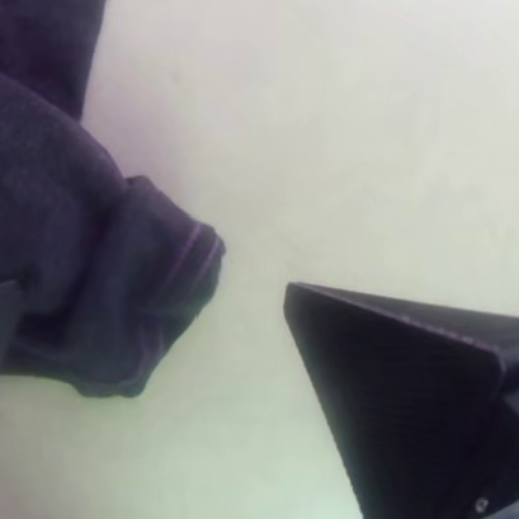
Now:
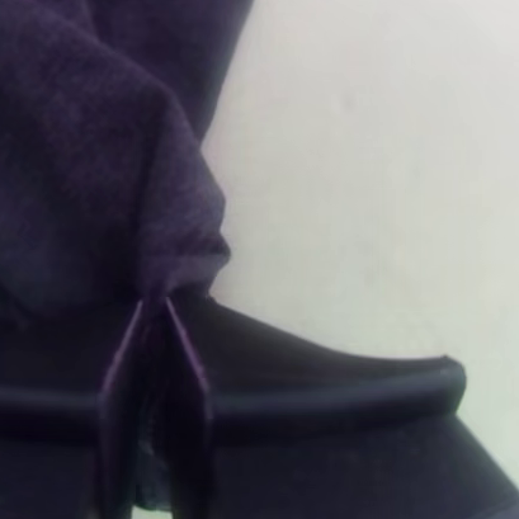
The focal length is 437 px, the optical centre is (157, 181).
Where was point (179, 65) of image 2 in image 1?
[54, 75]
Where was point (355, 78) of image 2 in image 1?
[180, 60]
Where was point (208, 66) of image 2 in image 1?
[73, 72]
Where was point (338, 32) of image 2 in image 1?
[164, 31]
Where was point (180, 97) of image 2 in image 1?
[56, 96]
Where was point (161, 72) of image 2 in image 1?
[43, 82]
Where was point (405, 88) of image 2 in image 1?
[220, 59]
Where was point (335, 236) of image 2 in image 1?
[181, 176]
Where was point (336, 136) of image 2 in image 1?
[170, 104]
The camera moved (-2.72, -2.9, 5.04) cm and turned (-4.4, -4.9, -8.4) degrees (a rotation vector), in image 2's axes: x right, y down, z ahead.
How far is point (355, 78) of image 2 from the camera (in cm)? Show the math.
In image 1: (180, 60)
Lens distortion: too large to triangulate
Depth by eye ~ 11.9 cm
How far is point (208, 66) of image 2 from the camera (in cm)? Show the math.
In image 1: (73, 72)
Lens distortion: small
Corrected for the turn = (73, 72) rotated by (4.4, 4.9, 8.4) degrees = (129, 29)
Shift in x = 129 - 208 = -79 px
Pixels from centre = 129 - 157 = -28 px
Depth = (focal length * move right - pixels from centre * move ahead) / shift = (437 * (-2.72) - (-28) * 5.04) / (-79) = (-1188.64 - (-141.12)) / (-79) = -1047.52 / (-79) = 13.3 cm
